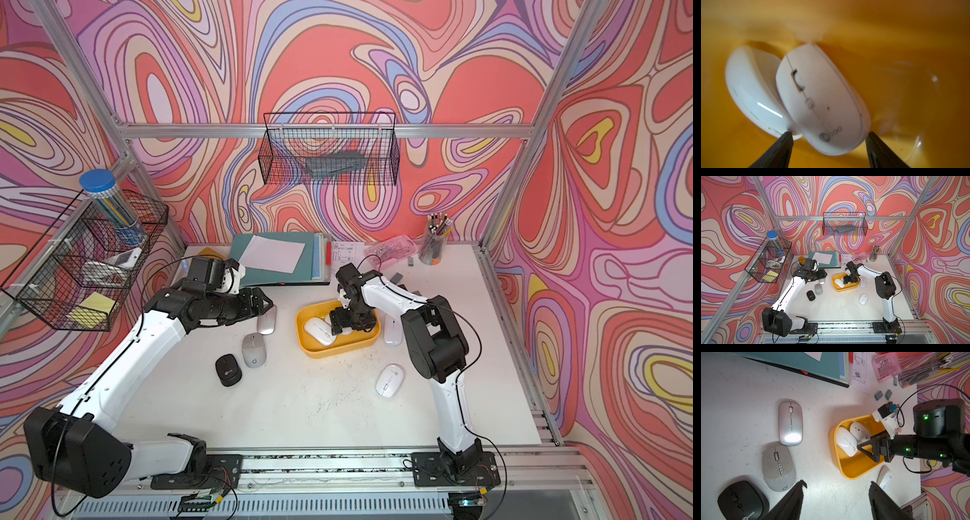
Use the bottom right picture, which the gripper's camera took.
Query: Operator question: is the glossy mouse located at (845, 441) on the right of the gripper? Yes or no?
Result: Yes.
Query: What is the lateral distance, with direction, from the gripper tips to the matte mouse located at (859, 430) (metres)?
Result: right 0.085
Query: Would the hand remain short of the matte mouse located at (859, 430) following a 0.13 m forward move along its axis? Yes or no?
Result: Yes.
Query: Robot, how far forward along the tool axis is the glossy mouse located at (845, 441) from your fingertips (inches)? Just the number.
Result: 7.8
